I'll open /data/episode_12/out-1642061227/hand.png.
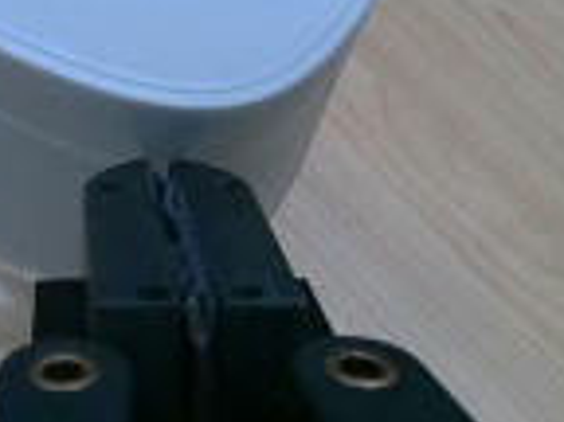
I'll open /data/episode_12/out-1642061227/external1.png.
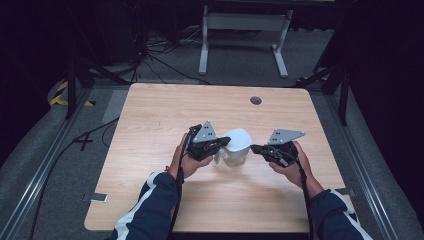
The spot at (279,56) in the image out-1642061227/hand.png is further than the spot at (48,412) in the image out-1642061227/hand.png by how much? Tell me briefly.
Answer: The spot at (279,56) in the image out-1642061227/hand.png sits 0.031 m further back.
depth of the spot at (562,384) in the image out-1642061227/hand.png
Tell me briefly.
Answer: The depth is 0.235 m.
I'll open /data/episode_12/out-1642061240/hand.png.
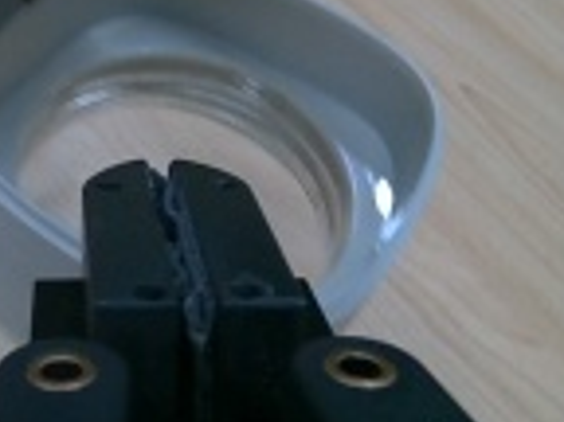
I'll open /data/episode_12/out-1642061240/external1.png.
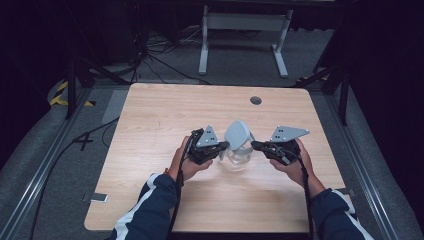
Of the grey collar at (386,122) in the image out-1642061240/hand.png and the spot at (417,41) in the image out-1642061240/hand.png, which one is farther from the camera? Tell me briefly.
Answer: I'd go with the spot at (417,41) in the image out-1642061240/hand.png.
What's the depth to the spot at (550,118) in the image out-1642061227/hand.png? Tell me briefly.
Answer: Looks like 0.287 m.
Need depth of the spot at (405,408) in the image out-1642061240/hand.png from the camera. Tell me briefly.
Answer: 0.069 m or so.
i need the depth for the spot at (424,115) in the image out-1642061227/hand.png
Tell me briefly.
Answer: Somewhere near 0.274 m.
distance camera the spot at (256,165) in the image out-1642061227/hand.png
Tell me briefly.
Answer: Looks like 0.103 m.
